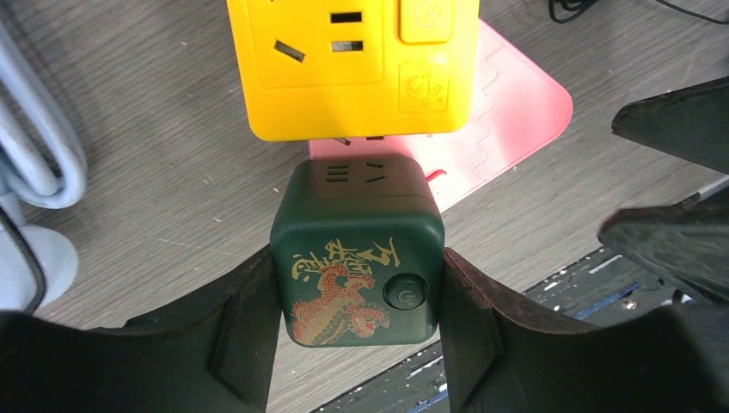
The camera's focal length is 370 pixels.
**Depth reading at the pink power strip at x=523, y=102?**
15.9 cm

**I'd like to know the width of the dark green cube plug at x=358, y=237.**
5.3 cm

